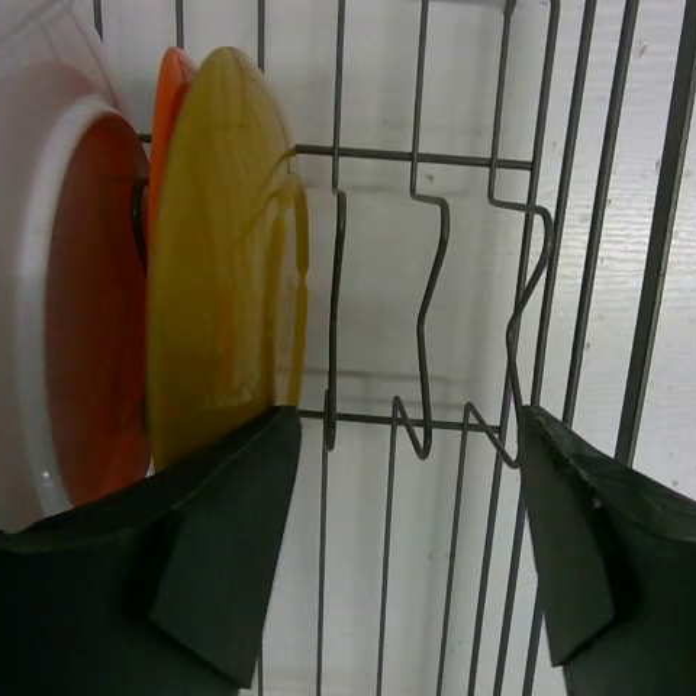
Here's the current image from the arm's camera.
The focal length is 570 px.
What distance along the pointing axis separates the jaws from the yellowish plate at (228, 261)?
0.9 cm
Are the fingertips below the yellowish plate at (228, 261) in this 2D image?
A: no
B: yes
B
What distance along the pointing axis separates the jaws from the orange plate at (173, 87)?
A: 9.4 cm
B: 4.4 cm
B
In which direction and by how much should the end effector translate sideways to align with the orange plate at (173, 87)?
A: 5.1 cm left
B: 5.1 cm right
A
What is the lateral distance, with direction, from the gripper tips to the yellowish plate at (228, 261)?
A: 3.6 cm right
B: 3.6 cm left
B
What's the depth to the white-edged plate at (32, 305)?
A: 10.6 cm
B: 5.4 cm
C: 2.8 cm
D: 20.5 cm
A
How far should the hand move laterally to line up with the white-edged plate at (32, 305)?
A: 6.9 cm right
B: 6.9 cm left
B
